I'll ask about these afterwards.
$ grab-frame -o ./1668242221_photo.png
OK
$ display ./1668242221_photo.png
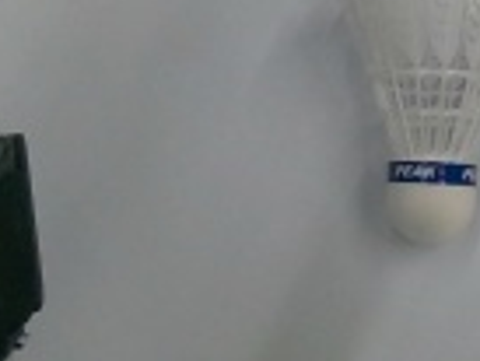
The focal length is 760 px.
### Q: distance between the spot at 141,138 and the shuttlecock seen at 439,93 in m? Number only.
0.101

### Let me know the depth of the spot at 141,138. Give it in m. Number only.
0.257

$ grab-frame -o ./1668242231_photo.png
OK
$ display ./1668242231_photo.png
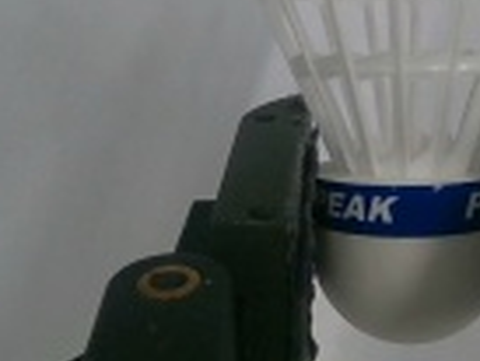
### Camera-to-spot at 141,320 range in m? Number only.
0.067

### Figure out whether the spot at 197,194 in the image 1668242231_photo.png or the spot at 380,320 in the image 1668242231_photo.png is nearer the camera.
spot at 380,320 in the image 1668242231_photo.png

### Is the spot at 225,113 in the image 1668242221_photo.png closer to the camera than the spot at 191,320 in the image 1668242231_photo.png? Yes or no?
no

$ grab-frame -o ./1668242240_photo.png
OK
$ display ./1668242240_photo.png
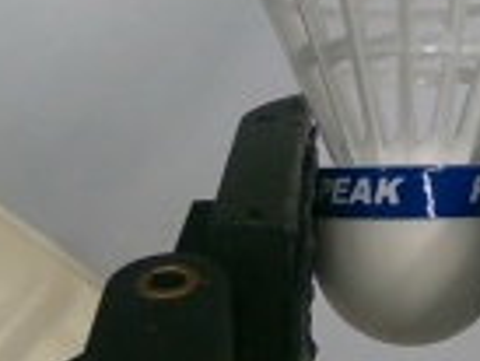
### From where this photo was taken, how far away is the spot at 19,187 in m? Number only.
0.356

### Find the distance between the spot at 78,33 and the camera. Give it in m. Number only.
0.375

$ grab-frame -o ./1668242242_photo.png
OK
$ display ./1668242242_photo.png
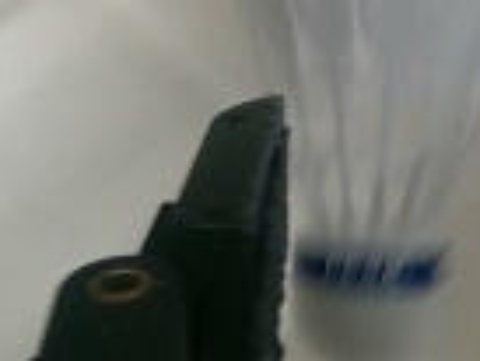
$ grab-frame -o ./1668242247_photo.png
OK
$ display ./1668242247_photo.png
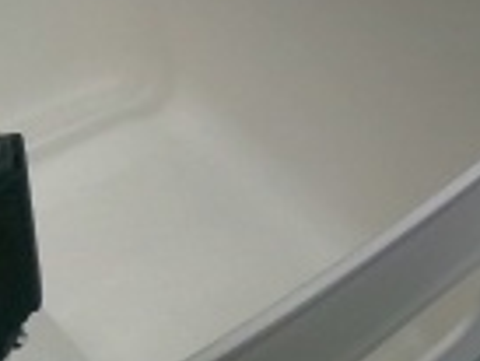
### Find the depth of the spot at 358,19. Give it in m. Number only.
0.239

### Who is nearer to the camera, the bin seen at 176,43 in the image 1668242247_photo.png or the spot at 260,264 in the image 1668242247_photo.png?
spot at 260,264 in the image 1668242247_photo.png

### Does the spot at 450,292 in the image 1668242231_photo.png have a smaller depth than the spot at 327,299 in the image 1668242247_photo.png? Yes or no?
yes

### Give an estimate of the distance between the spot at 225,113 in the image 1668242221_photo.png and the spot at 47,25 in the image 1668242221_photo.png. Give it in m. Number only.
0.074

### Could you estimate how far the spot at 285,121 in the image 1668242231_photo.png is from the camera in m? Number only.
0.097

